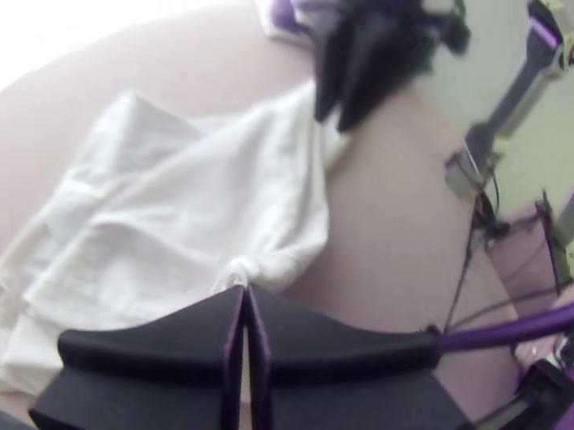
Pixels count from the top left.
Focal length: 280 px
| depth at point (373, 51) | 6.0 in. |
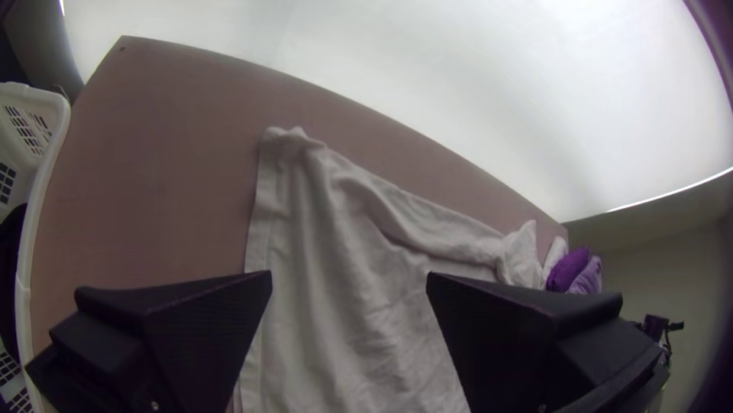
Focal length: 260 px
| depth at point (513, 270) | 17.6 in. |
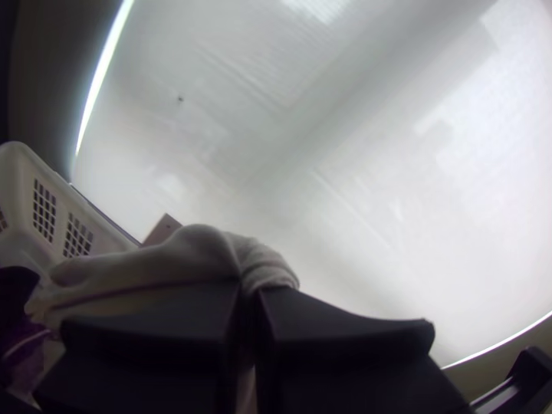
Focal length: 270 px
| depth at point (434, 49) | 14.3 in. |
